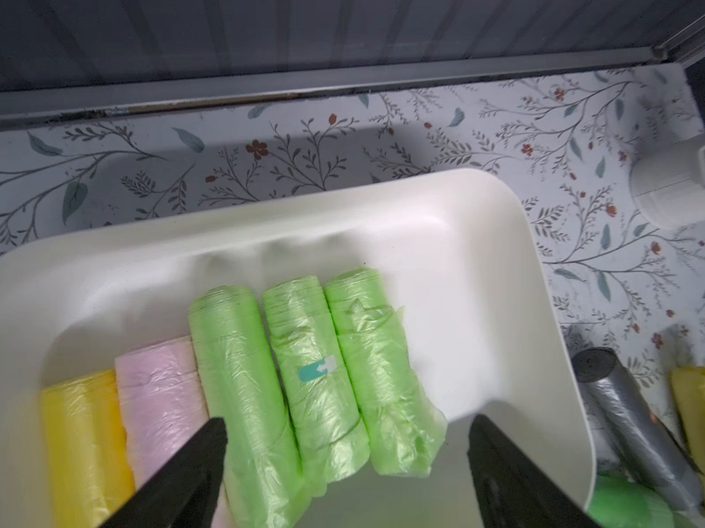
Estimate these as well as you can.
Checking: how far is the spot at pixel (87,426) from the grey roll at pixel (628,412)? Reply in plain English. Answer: Estimated: 42.9 centimeters.
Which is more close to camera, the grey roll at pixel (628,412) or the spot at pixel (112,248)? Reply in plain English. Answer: The spot at pixel (112,248) is the nearer one.
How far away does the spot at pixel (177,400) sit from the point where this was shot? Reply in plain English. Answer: That's 18.6 centimeters.
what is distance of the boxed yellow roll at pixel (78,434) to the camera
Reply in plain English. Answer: I'd say 17.2 centimeters.
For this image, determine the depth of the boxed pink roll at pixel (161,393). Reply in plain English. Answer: Roughly 18.3 centimeters from the viewpoint.
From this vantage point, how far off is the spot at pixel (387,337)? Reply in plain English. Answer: 22.3 centimeters from the camera.
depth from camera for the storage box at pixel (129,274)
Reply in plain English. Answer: Somewhere near 22.1 centimeters.
